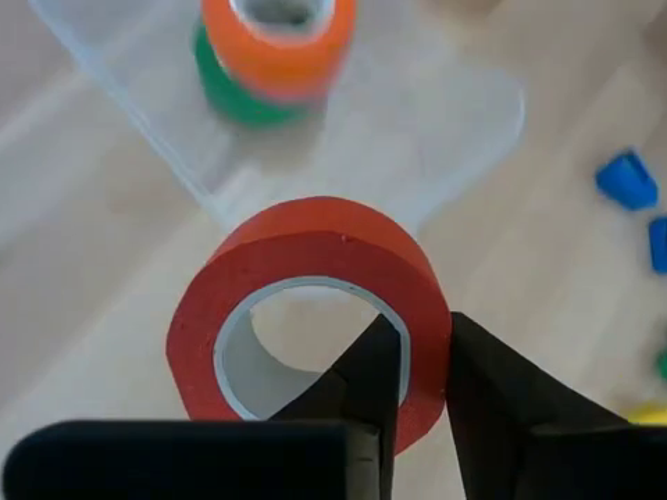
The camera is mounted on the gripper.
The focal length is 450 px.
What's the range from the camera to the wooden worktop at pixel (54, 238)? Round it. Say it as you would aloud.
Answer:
Twenty-three centimetres.
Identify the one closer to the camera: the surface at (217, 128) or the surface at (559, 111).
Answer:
The surface at (217, 128).
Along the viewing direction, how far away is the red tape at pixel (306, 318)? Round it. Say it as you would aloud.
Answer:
Twenty-four centimetres.
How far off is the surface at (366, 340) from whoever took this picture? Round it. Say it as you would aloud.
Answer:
Nine centimetres.
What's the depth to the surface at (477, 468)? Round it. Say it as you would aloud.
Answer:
Eight centimetres.
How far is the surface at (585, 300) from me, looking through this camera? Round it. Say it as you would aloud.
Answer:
Twenty-seven centimetres.
